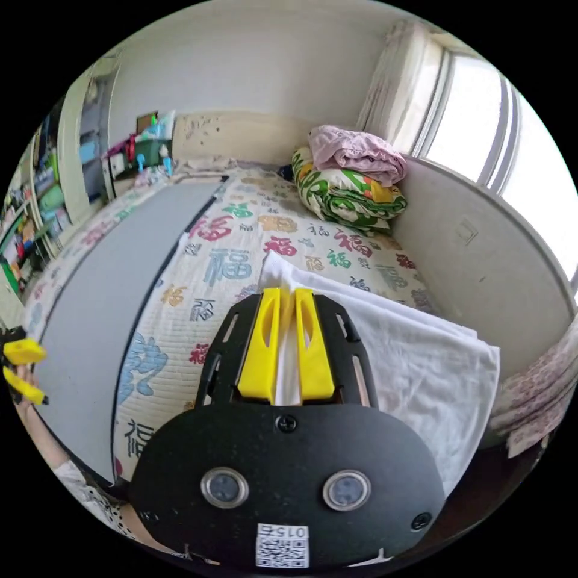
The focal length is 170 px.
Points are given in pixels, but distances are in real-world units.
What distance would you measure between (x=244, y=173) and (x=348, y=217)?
1.191 m

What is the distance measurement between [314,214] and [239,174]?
0.977m

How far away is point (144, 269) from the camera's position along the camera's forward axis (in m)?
0.476

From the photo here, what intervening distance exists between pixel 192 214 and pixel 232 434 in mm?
988

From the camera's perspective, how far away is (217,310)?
1.543ft

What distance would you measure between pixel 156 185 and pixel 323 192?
143.1 cm

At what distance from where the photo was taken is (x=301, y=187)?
1036 mm

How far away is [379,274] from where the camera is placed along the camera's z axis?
2.597ft

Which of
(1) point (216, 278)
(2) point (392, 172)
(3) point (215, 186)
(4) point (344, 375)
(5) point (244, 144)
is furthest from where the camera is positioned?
(5) point (244, 144)

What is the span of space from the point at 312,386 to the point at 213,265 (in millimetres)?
609

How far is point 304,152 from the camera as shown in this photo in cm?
127.5

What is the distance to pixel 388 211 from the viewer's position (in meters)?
0.986

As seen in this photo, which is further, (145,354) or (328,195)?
(328,195)

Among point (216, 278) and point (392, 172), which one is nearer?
point (216, 278)

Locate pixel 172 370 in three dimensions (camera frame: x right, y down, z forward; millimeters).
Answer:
(-294, 192, 335)

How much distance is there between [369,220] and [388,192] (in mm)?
245

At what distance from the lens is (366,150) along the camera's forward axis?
0.757 meters

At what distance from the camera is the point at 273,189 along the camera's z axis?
4.063 feet

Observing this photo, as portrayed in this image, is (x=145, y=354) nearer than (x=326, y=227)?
Yes

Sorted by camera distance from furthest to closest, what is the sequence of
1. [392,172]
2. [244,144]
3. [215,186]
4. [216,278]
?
[244,144] → [215,186] → [392,172] → [216,278]

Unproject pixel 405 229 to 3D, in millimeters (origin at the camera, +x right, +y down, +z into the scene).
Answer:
(820, -456, 999)

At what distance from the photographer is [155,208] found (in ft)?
2.445

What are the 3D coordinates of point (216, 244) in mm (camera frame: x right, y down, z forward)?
(-310, -201, 652)
